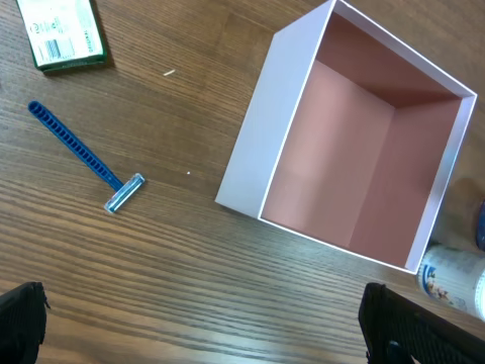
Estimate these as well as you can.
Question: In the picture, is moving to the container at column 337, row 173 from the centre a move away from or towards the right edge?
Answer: towards

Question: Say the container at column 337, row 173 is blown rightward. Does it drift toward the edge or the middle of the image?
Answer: the edge

